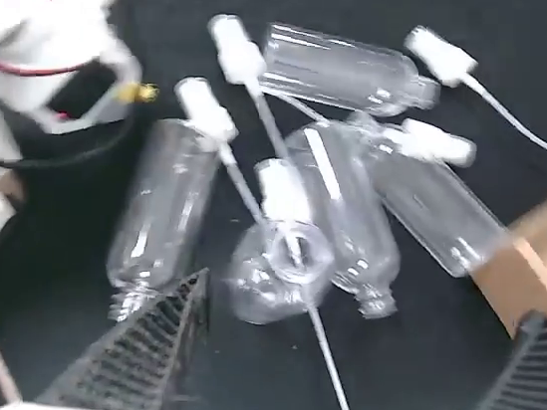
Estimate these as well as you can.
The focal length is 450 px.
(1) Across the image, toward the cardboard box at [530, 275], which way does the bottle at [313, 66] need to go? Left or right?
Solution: right
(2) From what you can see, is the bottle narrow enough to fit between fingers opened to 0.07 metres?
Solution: yes
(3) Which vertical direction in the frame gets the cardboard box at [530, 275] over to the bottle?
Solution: up
